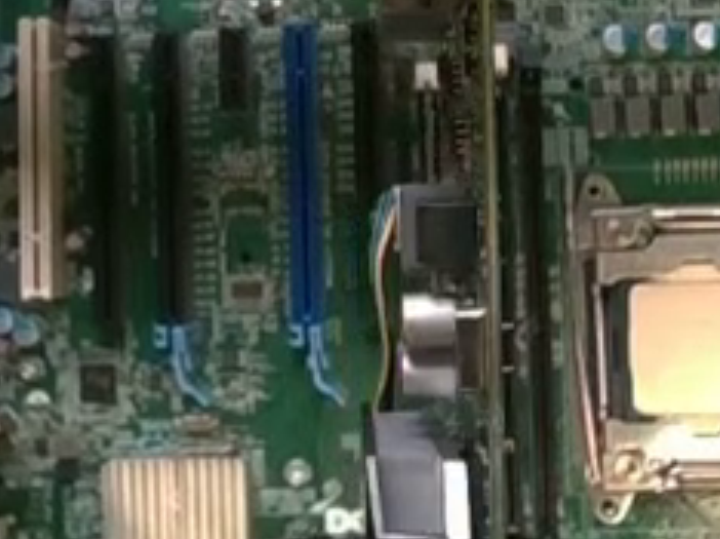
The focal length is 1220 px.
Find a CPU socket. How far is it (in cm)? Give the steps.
Location: (709, 389)
Edge pixels: (702, 208), (710, 488)
Span in pixels = √((710 - 702)² + (488 - 208)²) = 280 px
True span ≈ 8.1 cm
Depth = focal length · true span / span in pixels = 1220 · 8.1 / 280 = 35.3 cm
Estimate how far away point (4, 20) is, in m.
0.39
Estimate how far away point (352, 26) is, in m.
0.37
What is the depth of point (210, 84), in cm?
38.0
